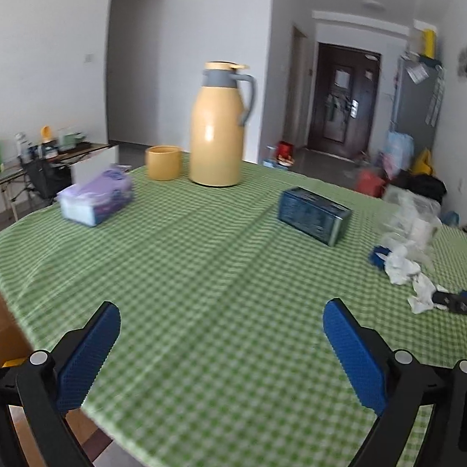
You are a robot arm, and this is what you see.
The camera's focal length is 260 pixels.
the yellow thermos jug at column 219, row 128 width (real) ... 5.2 inches
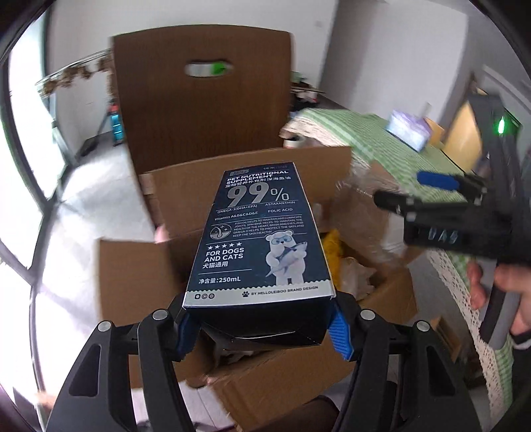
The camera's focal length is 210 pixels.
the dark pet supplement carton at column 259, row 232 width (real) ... 2.5 inches
